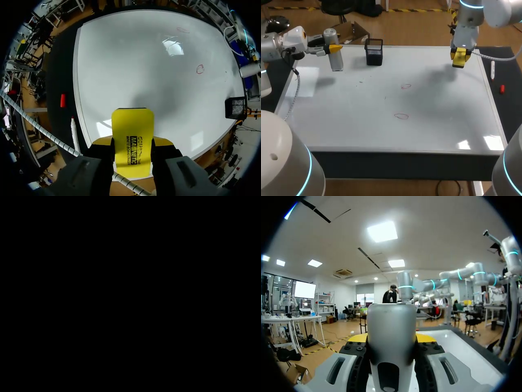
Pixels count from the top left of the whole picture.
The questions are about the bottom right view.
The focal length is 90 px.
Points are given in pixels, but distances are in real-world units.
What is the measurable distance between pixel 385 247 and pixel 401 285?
219.9 cm

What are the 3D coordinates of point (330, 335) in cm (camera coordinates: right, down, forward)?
(-199.5, 121.1, 199.7)

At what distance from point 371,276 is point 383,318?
4685 mm

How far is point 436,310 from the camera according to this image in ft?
14.013

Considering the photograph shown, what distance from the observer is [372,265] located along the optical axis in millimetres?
3330

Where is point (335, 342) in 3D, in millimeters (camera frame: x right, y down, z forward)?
(-1508, 1180, 1656)

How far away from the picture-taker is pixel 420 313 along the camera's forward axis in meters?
1.956

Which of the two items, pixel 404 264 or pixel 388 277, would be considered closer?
pixel 404 264

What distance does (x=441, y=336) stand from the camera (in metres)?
0.505

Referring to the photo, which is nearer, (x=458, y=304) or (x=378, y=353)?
(x=378, y=353)

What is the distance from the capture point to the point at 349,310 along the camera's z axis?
462.3cm

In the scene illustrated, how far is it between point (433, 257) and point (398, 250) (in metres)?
1.355

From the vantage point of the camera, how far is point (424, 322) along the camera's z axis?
12.232 feet

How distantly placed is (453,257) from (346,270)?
459.8 cm

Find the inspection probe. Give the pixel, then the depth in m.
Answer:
(391, 347), 0.069 m

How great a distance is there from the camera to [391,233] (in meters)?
1.593

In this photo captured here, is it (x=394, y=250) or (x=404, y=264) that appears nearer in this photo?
(x=394, y=250)

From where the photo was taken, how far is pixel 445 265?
3.189m
